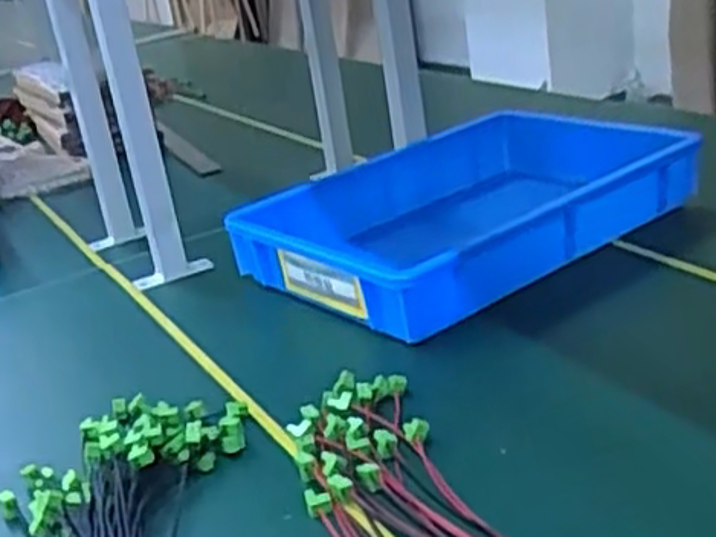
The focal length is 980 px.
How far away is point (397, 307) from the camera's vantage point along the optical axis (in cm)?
82.3

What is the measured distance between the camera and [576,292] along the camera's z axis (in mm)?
887

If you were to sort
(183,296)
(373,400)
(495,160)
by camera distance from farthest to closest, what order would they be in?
(495,160) → (183,296) → (373,400)

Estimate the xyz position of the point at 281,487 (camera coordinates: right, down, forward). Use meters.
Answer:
(-0.052, 0.149, 0.666)

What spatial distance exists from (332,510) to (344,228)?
1.630ft

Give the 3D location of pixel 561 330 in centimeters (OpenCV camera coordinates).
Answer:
(17.1, 5.2, 83.5)

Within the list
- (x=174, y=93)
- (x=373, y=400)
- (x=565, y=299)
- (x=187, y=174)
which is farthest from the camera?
(x=174, y=93)

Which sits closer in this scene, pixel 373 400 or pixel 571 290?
pixel 373 400

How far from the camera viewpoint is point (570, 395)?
745 mm

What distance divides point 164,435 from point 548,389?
296 mm

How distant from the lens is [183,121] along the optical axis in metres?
1.679

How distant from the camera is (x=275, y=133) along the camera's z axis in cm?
151.6

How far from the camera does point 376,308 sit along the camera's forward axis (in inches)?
32.76

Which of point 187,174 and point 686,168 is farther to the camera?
point 187,174

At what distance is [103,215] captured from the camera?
129.5 centimetres

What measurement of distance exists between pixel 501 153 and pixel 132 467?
24.99 inches

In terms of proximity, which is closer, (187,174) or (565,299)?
(565,299)

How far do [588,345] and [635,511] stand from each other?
0.199 metres

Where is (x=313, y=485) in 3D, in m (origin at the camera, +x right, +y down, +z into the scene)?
(-0.030, 0.146, 0.659)

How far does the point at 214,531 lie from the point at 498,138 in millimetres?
652

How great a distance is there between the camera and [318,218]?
3.464 feet

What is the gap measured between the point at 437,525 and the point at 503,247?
327 mm

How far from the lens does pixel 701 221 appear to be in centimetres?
101.5
